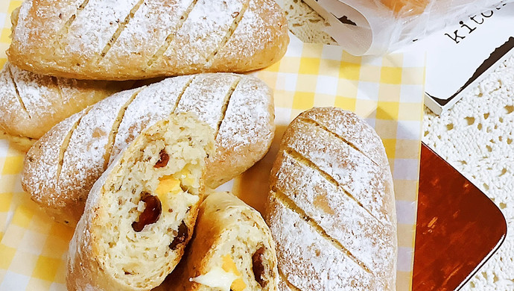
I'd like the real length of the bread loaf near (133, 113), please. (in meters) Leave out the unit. 0.17
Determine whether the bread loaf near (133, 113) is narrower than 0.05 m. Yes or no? no
